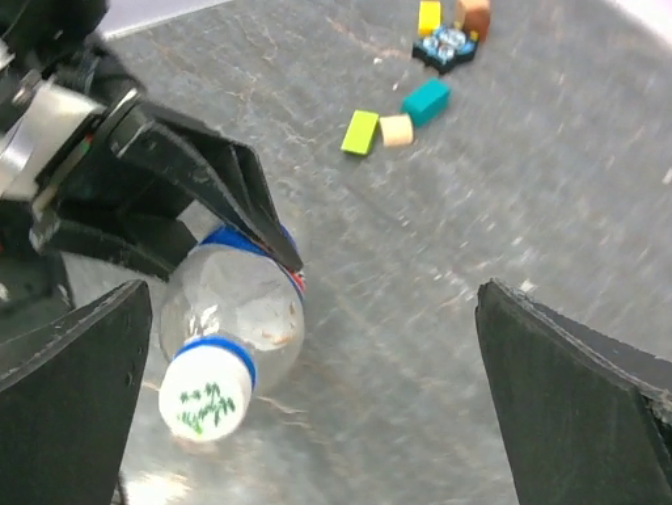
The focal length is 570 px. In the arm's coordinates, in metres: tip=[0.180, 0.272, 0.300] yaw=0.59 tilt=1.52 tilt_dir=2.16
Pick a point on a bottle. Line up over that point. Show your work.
Bottle: at (231, 327)
Where the gripper would land: (339, 502)
Gap right in the picture ≈ -0.037 m
Gap up in the picture ≈ 0.026 m
Picture right, in the arm's axes = (cos(yaw), sin(yaw)) = (cos(0.59), sin(0.59)) = (0.831, 0.556)
Picture up, in the arm's axes = (-sin(yaw), cos(yaw)) = (-0.556, 0.831)
Move = gap right × picture right + gap up × picture up = -0.037 × (0.831, 0.556) + 0.026 × (-0.556, 0.831) = (-0.045, 0.001) m
Goal = tip + move = (0.180, 0.272) + (-0.045, 0.001) = (0.135, 0.273) m
Length of the move = √((-0.045)² + 0.001²) = 0.045 m
Lined up before the move (within 0.02 m)? 0.045 ≥ 0.02, so no
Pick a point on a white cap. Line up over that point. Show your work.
White cap: at (208, 381)
Where the gripper would land: (339, 502)
Gap right in the picture ≈ -0.038 m
Gap up in the picture ≈ -0.005 m (measured parallel to the ground, though from here the point appears above the landing spot)
Picture right, in the arm's axes = (cos(yaw), sin(yaw)) = (cos(0.59), sin(0.59)) = (0.831, 0.556)
Picture up, in the arm's axes = (-sin(yaw), cos(yaw)) = (-0.556, 0.831)
Move = gap right × picture right + gap up × picture up = -0.038 × (0.831, 0.556) + (-0.005) × (-0.556, 0.831) = (-0.029, -0.025) m
Goal = tip + move = (0.180, 0.272) + (-0.029, -0.025) = (0.151, 0.247) m
Length of the move = √((-0.029)² + (-0.025)²) = 0.038 m
Lined up before the move (within 0.02 m)? 0.038 ≥ 0.02, so no
